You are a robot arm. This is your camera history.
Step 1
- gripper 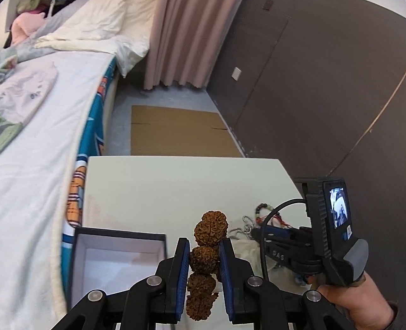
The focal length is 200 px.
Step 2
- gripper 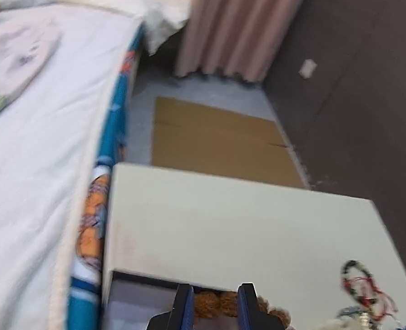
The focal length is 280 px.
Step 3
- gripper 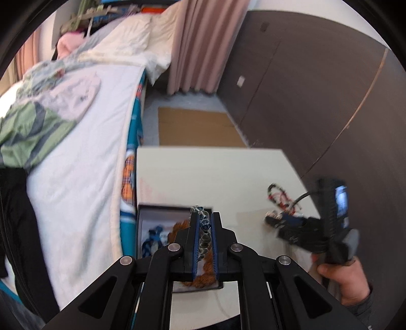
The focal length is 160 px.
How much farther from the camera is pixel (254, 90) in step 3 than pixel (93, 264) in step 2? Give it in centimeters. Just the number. 86.5
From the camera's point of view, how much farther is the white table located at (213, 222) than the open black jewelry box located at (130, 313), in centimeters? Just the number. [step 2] 11.0
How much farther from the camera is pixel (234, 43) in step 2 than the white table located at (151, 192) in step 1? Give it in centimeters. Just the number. 128.7
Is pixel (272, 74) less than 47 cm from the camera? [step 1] no
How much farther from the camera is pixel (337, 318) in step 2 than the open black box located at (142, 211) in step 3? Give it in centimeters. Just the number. 6.2
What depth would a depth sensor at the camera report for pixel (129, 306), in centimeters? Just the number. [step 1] 5.6
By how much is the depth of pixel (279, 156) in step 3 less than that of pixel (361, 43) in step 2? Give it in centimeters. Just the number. 53.1
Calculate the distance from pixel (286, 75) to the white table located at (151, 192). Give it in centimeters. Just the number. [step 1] 97.4
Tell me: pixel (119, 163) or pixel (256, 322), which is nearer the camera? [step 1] pixel (256, 322)
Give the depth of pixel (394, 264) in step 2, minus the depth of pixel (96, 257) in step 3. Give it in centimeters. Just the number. 18.3
